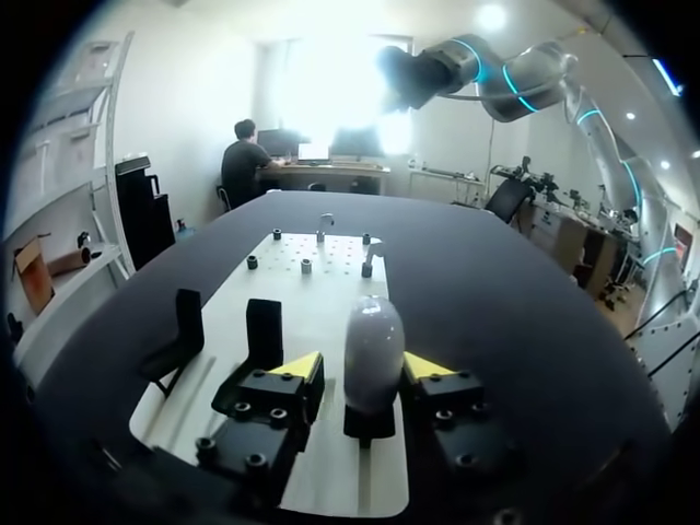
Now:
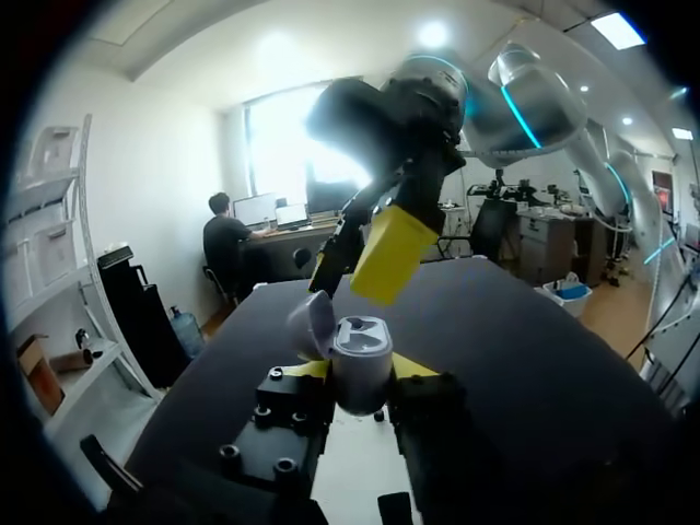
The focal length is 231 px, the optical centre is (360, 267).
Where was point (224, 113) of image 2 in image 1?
[266, 47]
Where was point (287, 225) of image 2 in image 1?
[307, 161]
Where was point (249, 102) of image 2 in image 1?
[294, 40]
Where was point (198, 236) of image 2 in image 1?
[218, 157]
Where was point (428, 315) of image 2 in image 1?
[428, 228]
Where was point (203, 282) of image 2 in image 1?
[214, 201]
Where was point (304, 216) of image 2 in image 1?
[326, 155]
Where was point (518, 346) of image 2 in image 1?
[510, 268]
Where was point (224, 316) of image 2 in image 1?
hidden
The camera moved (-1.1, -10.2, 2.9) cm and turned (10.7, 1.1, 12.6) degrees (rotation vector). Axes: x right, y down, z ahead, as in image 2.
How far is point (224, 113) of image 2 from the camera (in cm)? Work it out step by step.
In image 1: (266, 47)
Lens distortion: too large to triangulate
Estimated depth ≈ 223.0 cm
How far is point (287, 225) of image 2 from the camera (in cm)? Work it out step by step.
In image 1: (307, 161)
Lens distortion: too large to triangulate
Estimated depth ≈ 230.8 cm
